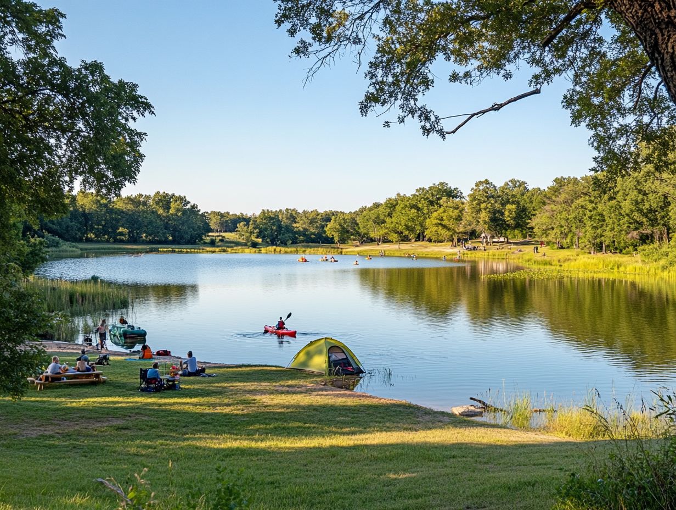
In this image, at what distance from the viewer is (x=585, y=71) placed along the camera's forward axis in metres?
8.93

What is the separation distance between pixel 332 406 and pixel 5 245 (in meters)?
7.90

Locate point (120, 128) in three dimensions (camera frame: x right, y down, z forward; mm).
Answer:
(-3571, -2076, 9078)

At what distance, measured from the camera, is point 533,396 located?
56.2 ft

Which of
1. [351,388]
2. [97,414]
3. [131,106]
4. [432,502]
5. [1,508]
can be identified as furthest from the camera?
[351,388]

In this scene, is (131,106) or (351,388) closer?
(131,106)

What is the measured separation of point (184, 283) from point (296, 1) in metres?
50.4

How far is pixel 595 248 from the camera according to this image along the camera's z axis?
76.8m

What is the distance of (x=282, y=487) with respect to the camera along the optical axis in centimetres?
709

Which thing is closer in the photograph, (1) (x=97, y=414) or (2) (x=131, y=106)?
(2) (x=131, y=106)

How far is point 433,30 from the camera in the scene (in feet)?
25.1

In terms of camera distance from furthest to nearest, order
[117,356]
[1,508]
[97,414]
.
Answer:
[117,356]
[97,414]
[1,508]

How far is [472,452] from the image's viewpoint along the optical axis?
31.5ft

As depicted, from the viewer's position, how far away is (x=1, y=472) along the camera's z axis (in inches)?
275

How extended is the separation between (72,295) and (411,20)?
32.5m

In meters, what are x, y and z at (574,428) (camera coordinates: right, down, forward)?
(5.38, 3.94, 12.59)

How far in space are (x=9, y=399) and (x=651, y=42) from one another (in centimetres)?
1323

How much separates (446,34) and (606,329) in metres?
25.4

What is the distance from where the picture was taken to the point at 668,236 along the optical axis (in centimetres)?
6231

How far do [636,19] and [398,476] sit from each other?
6135 millimetres

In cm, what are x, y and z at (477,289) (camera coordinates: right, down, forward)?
(1190, 298, 4731)

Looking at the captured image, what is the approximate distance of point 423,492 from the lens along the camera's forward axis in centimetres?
680
